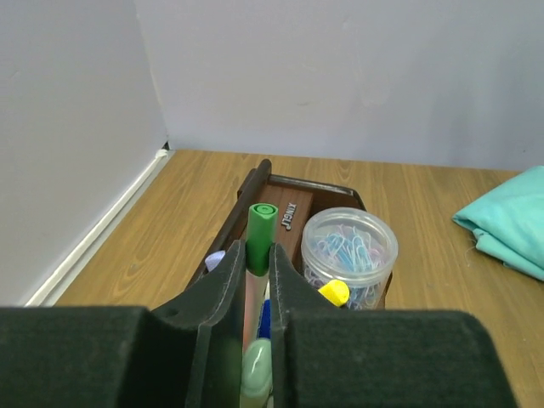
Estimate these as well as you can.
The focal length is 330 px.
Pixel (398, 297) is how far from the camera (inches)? ~13.4 in
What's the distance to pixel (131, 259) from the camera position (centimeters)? ~39.3 cm
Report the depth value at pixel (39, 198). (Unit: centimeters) ~36.4 cm
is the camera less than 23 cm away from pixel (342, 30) no
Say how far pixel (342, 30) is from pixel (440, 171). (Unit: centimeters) ~25.9 cm
